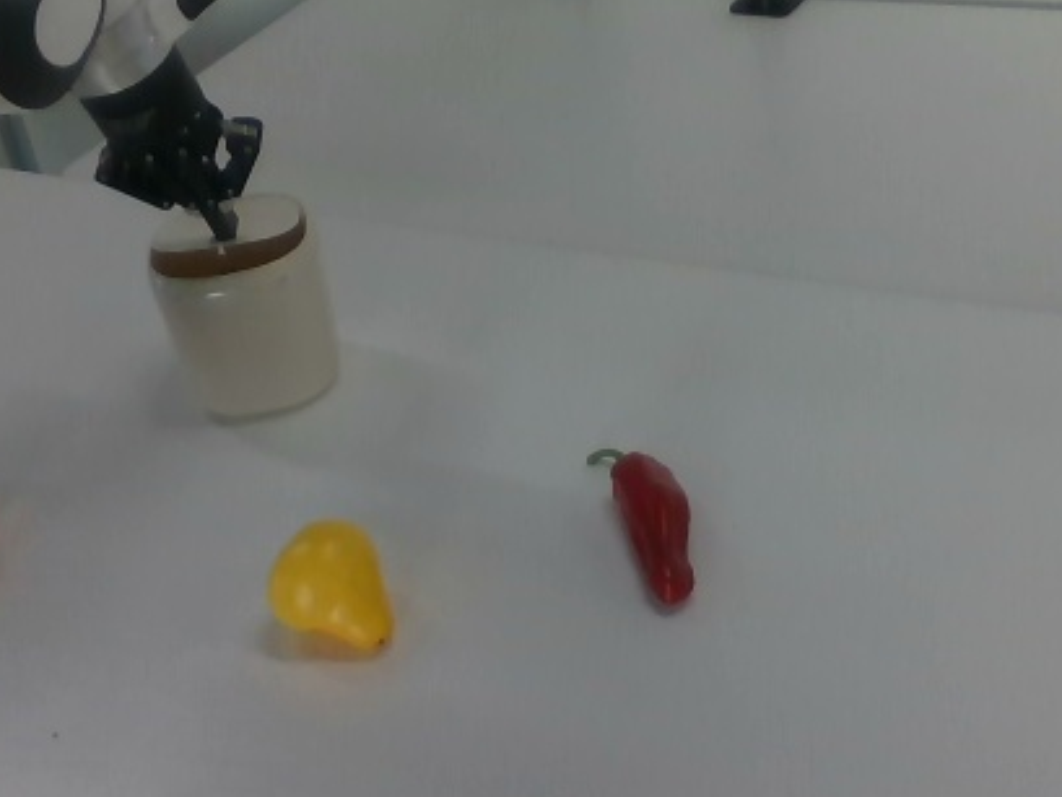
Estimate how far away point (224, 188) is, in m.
1.146
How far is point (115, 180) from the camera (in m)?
1.139
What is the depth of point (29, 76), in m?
0.906
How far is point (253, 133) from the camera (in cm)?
111.6
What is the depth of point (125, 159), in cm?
112.5
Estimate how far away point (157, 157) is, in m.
1.113
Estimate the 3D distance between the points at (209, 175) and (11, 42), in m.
0.259
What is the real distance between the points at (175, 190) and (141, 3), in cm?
16.9
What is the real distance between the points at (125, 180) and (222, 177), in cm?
6.8
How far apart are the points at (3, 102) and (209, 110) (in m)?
0.213
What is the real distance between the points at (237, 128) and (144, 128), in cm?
7.2
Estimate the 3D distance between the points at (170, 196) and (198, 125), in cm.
8.0
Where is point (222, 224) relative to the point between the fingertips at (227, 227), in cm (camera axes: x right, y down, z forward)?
0.0, -0.1, -1.9
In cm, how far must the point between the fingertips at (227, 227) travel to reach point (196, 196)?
4.9
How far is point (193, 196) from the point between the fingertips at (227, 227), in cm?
5.2
